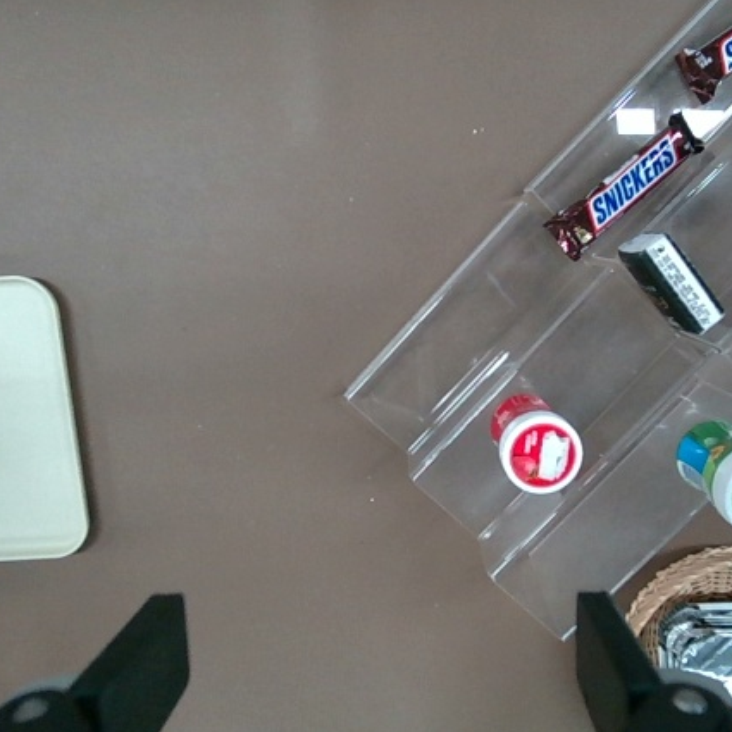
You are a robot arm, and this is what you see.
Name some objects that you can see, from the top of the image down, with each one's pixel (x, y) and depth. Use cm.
- chocolate bar: [574, 228]; 50.2 cm
- chocolate bar: [658, 266]; 44.0 cm
- white red round container: [539, 452]; 40.2 cm

